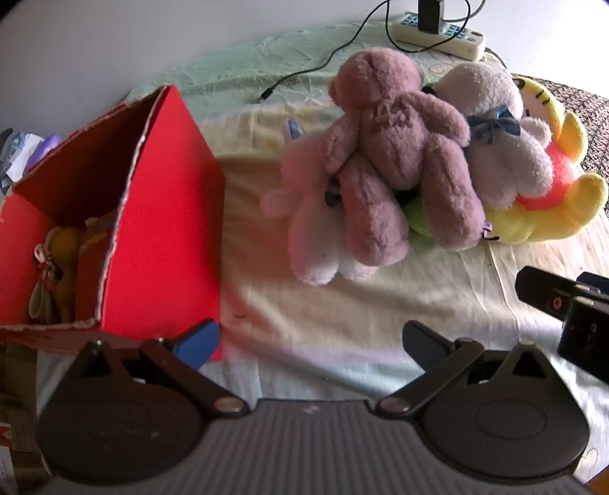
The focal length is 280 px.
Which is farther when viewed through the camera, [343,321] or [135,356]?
[343,321]

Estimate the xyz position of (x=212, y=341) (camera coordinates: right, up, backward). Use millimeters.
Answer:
(-48, -39, -122)

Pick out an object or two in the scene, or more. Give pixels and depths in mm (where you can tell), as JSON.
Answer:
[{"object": "yellowish toy", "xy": [65, 267]}, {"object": "blue bow", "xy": [506, 127], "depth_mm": 154}, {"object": "red cardboard box", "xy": [160, 213], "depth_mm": 160}, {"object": "red shirt", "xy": [559, 180]}, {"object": "mauve bear", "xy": [400, 152], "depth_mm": 157}, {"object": "pale pink toy", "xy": [312, 213], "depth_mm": 192}]

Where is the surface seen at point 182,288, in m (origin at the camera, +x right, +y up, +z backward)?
(-0.089, -0.022, -0.178)

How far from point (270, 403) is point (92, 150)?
300 mm

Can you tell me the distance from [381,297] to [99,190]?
0.318m

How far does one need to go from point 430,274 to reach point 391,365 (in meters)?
0.077

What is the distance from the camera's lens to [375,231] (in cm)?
15.8

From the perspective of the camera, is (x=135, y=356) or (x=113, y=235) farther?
(x=113, y=235)

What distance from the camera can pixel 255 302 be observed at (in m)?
0.218

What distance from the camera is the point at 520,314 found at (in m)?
0.178

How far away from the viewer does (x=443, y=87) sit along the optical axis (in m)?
0.173

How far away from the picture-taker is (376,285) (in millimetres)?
210

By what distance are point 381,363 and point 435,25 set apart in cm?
49.1

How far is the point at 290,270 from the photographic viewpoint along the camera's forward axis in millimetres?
228

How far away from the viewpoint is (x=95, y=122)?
18.7 cm

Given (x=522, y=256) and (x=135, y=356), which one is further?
(x=522, y=256)

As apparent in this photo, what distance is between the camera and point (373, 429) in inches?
2.04
